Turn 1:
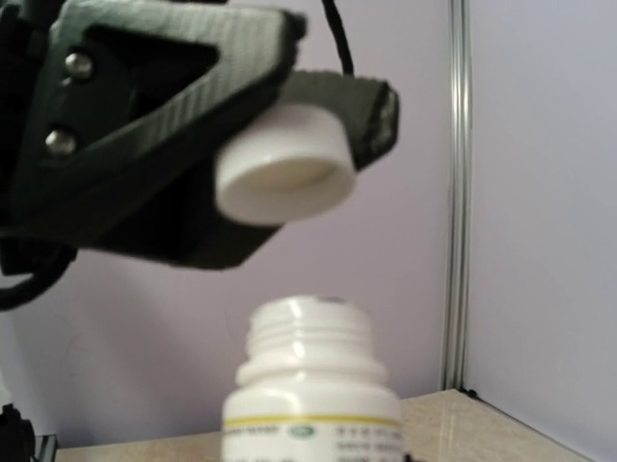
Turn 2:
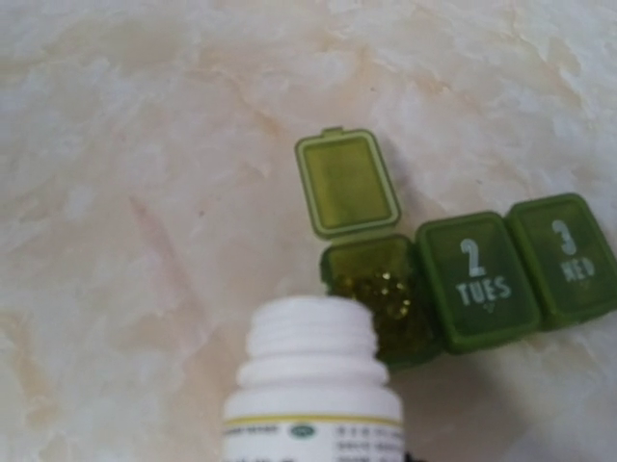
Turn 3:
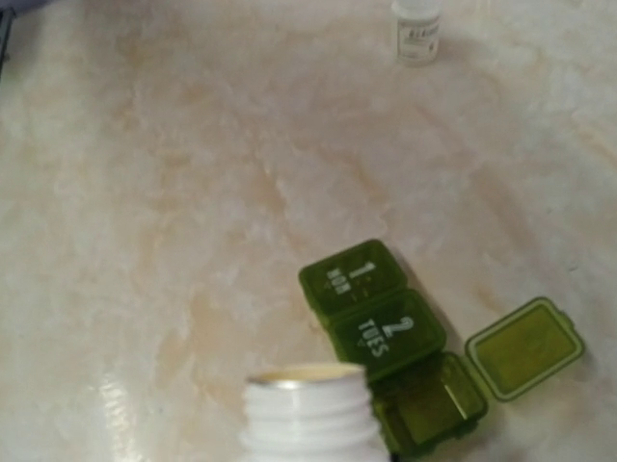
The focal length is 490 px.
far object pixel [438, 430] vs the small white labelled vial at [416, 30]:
small white labelled vial at [416, 30]
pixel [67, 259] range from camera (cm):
25.8
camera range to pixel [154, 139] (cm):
31.7
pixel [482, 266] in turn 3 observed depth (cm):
22.6
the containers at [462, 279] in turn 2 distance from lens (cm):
13.5
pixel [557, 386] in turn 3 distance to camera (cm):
18.4
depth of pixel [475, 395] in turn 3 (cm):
16.6
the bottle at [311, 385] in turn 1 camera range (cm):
7.8
